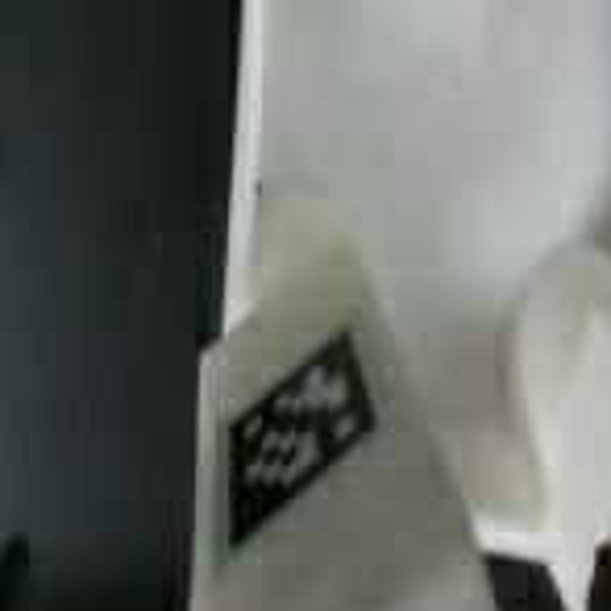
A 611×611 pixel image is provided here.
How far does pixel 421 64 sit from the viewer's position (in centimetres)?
14.7

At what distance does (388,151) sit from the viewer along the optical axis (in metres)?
0.151

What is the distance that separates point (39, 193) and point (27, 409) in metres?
0.031

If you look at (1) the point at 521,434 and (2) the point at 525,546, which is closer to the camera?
(2) the point at 525,546

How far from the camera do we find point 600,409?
0.458 feet

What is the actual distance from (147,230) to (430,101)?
0.067 meters

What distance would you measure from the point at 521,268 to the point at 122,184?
3.72 inches

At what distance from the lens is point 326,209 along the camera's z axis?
144 mm

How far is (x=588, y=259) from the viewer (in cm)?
15.6

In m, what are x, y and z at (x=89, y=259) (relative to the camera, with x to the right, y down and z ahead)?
(-0.050, -0.006, 0.150)

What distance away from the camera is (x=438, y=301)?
15.9 cm

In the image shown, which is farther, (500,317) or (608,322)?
(500,317)

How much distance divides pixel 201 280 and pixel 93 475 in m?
0.039

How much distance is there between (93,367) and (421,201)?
0.081 meters

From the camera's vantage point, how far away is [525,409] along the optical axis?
0.538 ft

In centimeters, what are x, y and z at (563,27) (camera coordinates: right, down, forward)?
(5.7, -3.5, 14.9)

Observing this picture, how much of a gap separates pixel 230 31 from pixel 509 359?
0.265 ft

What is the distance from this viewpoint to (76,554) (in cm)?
16.4

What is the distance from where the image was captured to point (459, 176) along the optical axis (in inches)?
6.05

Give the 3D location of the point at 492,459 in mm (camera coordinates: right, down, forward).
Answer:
(44, 20, 158)

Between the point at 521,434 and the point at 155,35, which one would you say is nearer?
the point at 155,35
